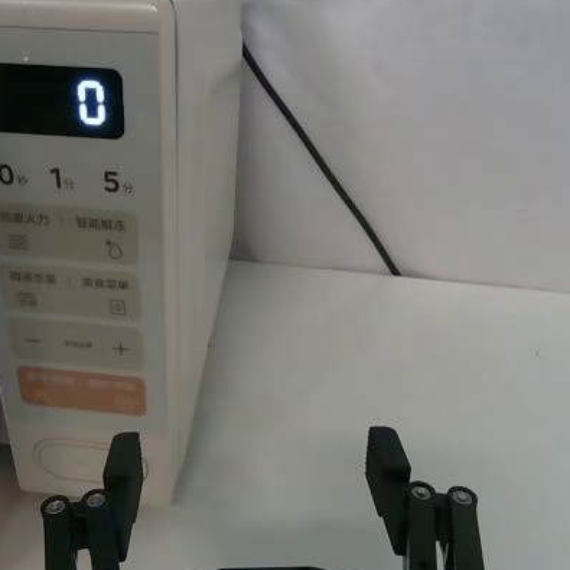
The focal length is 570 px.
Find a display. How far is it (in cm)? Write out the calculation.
Position in the image: (36, 100)
Opposite edges: (45, 133), (49, 67)
Span in the image = sqrt((49 - 45)^2 + (133 - 67)^2) = 66 px
Real span: about 2.2 cm
Distance = focal length * real span / span in the image = 570 * 2.2 / 66 = 19.0 cm
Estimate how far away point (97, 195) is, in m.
0.208
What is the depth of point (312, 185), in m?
0.505
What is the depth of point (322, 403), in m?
0.385
